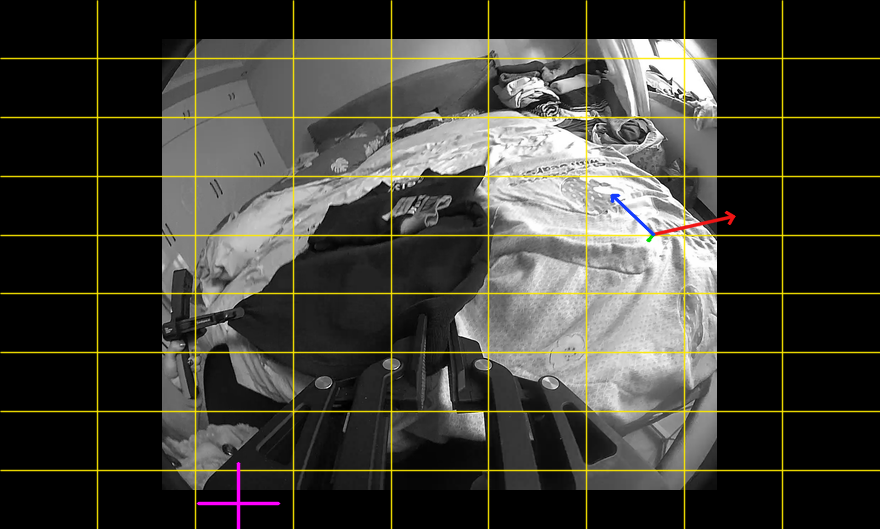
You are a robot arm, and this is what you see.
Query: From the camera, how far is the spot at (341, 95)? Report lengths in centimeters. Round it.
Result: Depth: 173 centimetres.
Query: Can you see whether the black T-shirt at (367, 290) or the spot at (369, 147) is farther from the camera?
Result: The spot at (369, 147), it's more distant.
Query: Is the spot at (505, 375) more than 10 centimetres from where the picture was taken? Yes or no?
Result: no
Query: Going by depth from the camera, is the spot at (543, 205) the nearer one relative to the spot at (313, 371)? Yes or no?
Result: no
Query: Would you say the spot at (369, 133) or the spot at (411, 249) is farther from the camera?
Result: The spot at (369, 133), by depth.
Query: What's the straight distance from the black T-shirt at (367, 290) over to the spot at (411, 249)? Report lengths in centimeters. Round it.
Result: The distance is about 7 centimetres.
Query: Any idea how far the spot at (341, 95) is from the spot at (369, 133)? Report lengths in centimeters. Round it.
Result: I get 101 centimetres.
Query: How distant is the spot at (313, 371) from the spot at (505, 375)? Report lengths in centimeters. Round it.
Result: It comes to 23 centimetres.
